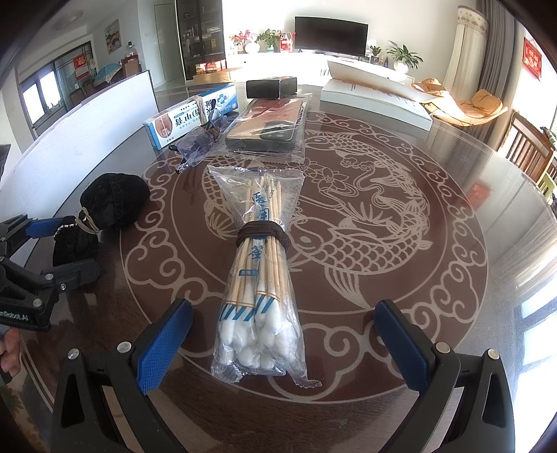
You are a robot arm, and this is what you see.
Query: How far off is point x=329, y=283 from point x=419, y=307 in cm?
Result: 6.1
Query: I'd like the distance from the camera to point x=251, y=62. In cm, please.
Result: 209.8
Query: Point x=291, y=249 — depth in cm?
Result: 13.4
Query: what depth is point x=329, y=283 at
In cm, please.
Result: 12.1
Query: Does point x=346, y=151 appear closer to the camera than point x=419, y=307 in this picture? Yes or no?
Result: no
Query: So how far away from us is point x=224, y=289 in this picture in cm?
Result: 11.8
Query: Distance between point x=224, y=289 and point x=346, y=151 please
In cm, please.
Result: 17.9
